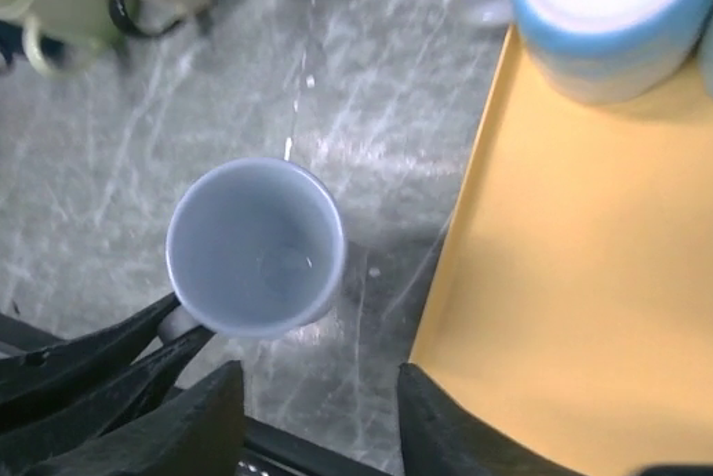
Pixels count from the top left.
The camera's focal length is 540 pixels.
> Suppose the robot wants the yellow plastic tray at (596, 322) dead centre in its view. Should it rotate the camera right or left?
Right
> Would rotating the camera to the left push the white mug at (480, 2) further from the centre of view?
Yes
